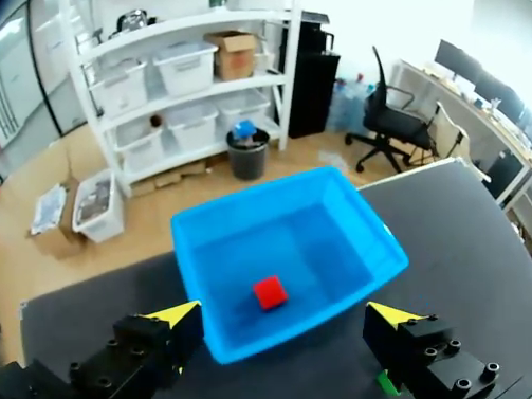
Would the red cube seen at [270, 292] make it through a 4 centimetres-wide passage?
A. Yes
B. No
A.
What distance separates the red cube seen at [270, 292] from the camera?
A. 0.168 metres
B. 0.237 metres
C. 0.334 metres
B.
